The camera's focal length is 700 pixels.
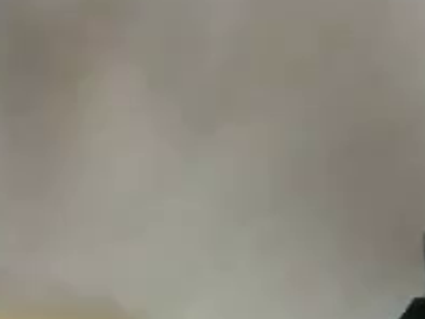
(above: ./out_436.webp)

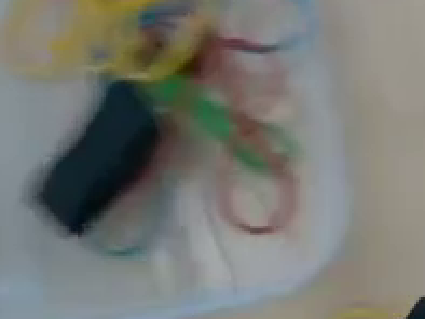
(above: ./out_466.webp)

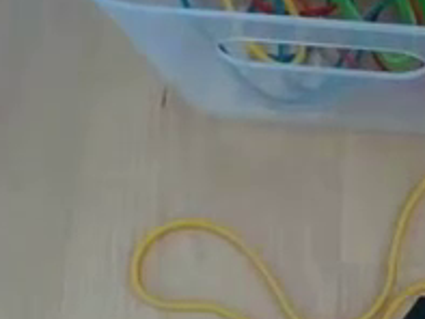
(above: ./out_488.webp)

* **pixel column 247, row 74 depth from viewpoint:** 22.3 centimeters
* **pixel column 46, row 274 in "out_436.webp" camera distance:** 13.8 centimeters
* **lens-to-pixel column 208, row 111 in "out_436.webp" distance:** 12.6 centimeters
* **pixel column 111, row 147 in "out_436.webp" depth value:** 13.0 centimeters
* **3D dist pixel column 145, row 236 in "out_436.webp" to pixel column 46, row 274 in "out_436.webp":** 2.0 centimeters
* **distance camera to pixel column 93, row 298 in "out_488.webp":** 24.5 centimeters
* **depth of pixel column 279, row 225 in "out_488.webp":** 24.2 centimeters
